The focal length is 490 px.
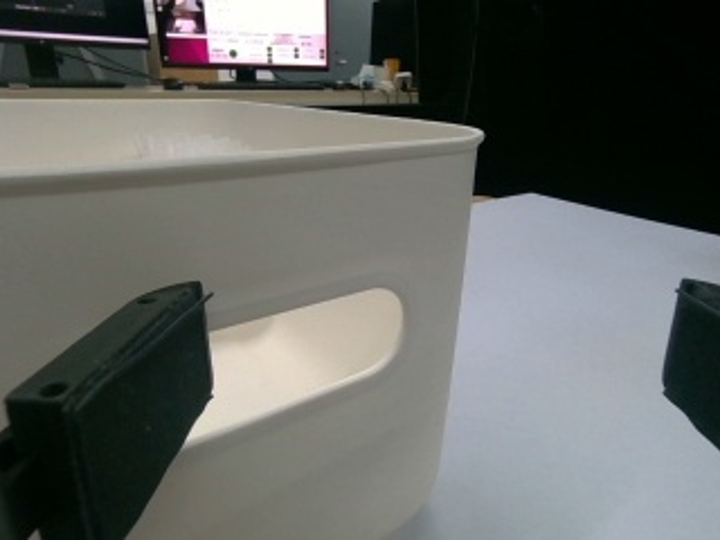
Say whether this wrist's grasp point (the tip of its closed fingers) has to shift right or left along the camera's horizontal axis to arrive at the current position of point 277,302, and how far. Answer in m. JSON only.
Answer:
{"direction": "left", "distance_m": 0.033}

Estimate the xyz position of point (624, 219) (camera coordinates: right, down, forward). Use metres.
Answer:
(0.346, -0.066, 0.619)

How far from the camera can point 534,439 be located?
0.237 meters

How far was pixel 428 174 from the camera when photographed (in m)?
0.123

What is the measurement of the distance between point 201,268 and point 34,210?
2.7cm

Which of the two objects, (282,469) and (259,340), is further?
(259,340)

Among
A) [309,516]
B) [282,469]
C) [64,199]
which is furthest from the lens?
[309,516]

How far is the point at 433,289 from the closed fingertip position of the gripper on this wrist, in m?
0.030

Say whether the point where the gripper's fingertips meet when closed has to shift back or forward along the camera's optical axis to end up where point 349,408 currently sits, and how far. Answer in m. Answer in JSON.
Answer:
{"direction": "forward", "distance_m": 0.026}

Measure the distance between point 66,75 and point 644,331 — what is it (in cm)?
198.4

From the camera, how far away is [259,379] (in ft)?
0.936

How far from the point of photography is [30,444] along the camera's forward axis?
5.8 cm

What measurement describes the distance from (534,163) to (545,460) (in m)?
1.472

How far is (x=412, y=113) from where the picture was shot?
1508mm

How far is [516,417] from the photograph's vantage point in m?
0.253

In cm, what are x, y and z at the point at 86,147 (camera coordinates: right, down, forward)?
(-16.3, -7.3, 29.8)

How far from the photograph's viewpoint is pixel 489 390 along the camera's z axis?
27.6 cm

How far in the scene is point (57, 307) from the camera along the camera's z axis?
0.251ft

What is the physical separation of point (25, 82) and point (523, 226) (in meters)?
1.437

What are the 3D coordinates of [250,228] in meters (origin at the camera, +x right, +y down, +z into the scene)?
(-0.022, -0.009, 0.101)

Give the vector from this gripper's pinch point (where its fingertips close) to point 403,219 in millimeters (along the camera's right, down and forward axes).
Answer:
(-4, -20, 11)

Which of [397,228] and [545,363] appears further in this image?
[545,363]

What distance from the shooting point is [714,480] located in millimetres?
210

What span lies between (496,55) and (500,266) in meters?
1.306

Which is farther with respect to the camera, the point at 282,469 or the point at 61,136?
the point at 61,136

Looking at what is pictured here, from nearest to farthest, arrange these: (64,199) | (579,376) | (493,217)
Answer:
(64,199)
(579,376)
(493,217)

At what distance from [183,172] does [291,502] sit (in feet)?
0.319
